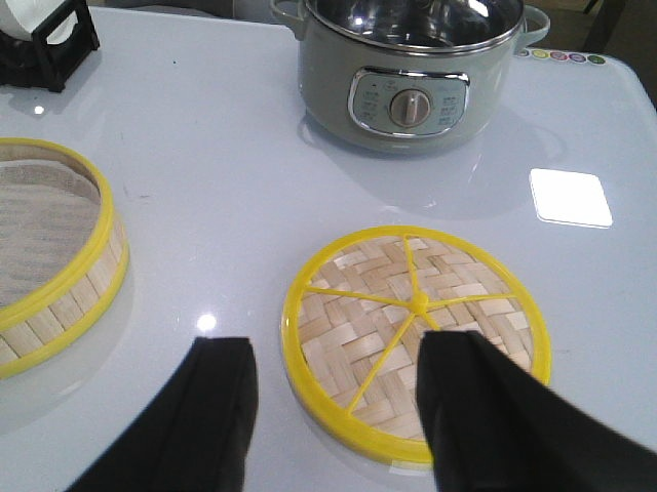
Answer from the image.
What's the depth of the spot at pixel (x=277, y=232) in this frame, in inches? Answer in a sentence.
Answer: Seen from the camera, the spot at pixel (x=277, y=232) lies at a depth of 19.7 in.
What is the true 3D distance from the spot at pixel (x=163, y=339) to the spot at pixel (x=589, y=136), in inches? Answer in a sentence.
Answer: A string stretched from the spot at pixel (x=163, y=339) to the spot at pixel (x=589, y=136) would measure 21.4 in.
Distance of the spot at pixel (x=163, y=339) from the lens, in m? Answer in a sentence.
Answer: The spot at pixel (x=163, y=339) is at a depth of 0.416 m.
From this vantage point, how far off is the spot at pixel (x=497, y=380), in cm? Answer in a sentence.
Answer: The estimated depth of the spot at pixel (x=497, y=380) from the camera is 8.9 cm.
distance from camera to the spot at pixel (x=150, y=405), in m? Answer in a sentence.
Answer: In camera coordinates, the spot at pixel (x=150, y=405) has a depth of 0.086 m.
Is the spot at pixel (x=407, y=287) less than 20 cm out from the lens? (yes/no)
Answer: No
